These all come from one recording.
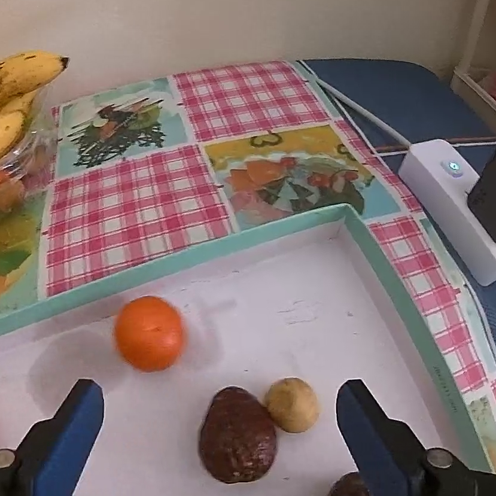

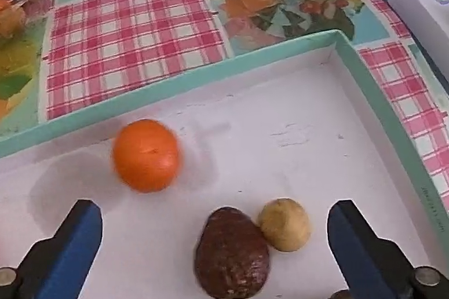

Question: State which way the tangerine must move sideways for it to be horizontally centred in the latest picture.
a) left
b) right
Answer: b

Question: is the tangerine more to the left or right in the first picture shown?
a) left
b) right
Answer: a

